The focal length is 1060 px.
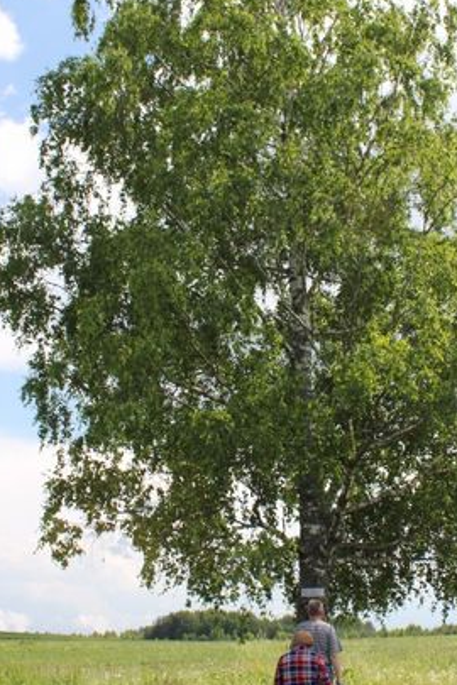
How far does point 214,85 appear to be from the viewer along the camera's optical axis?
20.1 m

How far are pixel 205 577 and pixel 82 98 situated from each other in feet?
32.4

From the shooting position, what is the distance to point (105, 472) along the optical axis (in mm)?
21219

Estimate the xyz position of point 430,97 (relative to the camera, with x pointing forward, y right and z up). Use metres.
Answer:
(20.46, 3.94, 4.78)

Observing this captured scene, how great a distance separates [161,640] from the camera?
73603 millimetres

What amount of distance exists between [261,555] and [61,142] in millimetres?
10015

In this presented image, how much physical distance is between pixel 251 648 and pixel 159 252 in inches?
1179

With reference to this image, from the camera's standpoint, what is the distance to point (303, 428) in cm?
1757

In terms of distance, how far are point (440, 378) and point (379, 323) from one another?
1.40 m

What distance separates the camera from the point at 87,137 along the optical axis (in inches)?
859

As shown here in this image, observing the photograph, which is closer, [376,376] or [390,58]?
[376,376]

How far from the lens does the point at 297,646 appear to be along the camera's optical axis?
14.7m

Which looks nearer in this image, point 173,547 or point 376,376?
point 376,376

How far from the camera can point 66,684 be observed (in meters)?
24.0

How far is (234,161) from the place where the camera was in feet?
62.7

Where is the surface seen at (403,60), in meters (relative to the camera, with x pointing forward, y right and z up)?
(20.06, 3.34, 5.39)

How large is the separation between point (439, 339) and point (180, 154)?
563 cm

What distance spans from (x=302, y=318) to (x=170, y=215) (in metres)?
3.25

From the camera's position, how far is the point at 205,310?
1839 centimetres

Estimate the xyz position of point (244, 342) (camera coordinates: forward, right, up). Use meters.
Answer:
(18.68, 0.29, 0.00)
